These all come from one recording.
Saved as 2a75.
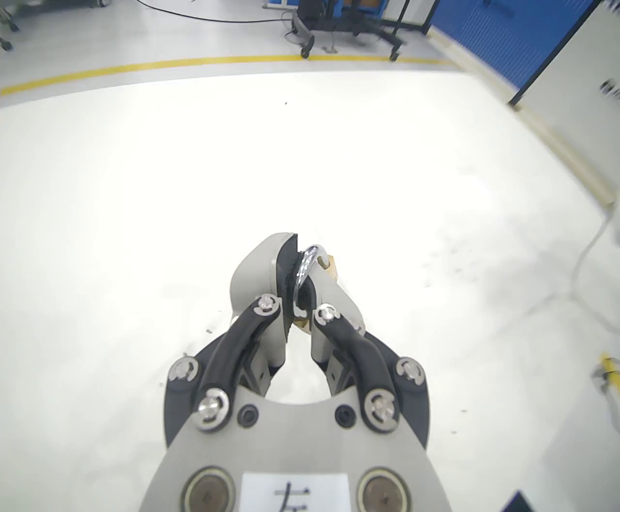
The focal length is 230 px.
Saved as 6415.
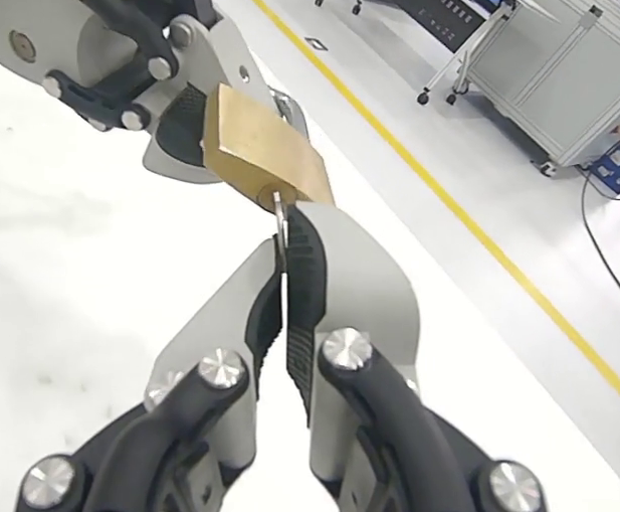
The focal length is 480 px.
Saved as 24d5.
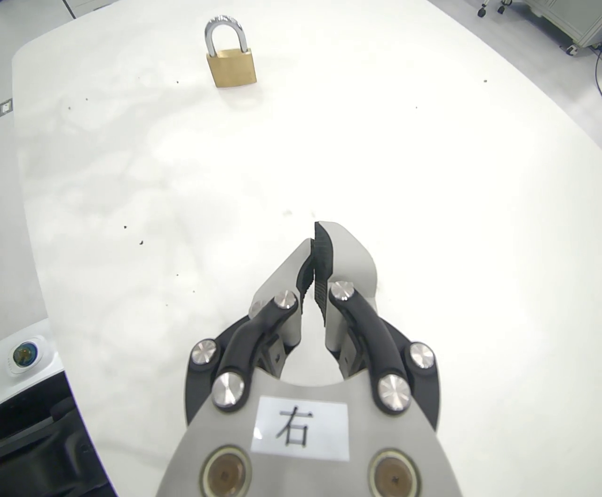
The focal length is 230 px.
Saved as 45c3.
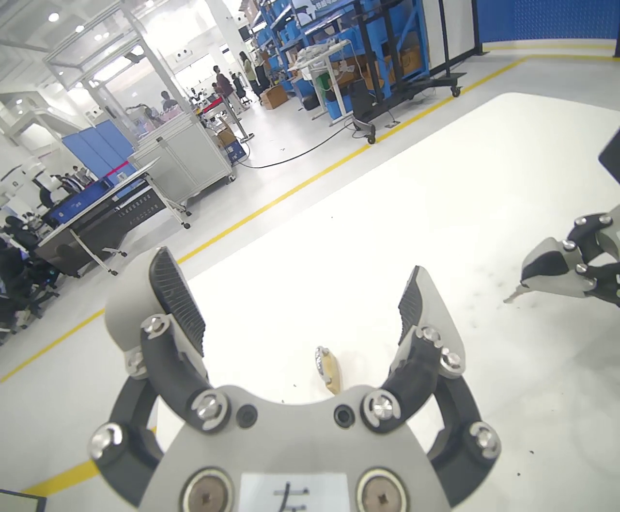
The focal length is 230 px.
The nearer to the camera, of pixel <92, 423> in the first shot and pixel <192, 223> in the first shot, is pixel <92, 423> in the first shot.
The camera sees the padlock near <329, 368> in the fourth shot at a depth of 26.6 cm.
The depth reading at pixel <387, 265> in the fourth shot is 36.1 cm.
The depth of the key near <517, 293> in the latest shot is 24.6 cm.
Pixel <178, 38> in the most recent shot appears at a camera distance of 524.6 cm.
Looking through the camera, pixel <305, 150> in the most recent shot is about 283.9 cm away.
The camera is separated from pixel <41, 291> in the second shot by 29.4 cm.
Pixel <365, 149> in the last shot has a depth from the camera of 219.7 cm.
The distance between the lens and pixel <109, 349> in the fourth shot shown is 180.4 cm.
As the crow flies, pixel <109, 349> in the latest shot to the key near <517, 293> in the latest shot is 248.7 cm.
